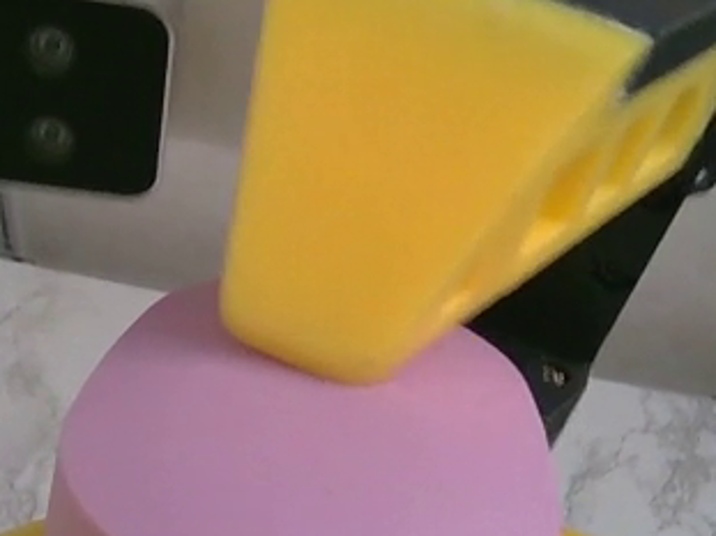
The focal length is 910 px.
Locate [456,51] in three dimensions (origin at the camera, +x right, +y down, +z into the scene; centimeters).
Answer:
(0.7, -1.6, 7.0)

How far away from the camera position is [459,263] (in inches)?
2.89

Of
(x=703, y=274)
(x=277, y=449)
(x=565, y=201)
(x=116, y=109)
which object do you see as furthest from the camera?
(x=703, y=274)

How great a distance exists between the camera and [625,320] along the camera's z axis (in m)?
0.757

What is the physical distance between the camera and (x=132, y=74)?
5.97 inches

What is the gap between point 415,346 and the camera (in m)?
0.077

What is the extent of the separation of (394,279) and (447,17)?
0.021 meters

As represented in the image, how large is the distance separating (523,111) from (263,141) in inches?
0.81

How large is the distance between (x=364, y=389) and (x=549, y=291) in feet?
0.285

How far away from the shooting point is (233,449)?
67mm

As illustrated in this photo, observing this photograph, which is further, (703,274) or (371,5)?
(703,274)

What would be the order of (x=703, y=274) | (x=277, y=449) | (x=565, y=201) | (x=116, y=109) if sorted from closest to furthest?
(x=277, y=449), (x=565, y=201), (x=116, y=109), (x=703, y=274)

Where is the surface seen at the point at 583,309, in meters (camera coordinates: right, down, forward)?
(0.038, 0.007, 0.157)

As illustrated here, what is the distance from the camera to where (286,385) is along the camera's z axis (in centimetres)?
7.5

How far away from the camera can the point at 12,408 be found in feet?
1.997

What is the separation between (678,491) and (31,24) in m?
0.561

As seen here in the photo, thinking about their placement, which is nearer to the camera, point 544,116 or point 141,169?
point 544,116

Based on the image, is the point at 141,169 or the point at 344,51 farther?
the point at 141,169

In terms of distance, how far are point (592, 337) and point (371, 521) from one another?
0.104 metres

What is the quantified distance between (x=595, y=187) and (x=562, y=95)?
24 millimetres

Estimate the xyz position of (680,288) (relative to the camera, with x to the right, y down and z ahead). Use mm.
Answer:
(252, 17, 732)

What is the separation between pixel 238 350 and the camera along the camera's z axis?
0.079 m

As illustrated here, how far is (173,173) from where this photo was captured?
0.773 m
